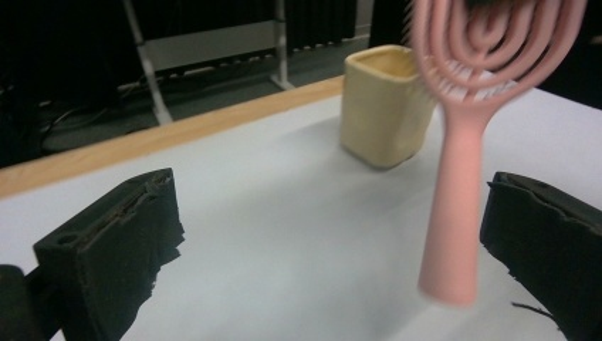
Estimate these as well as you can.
How far off is pixel (487, 264) from whoever took this picture in cm?
Answer:
25.9 cm.
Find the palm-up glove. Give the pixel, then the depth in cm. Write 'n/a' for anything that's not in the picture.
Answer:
n/a
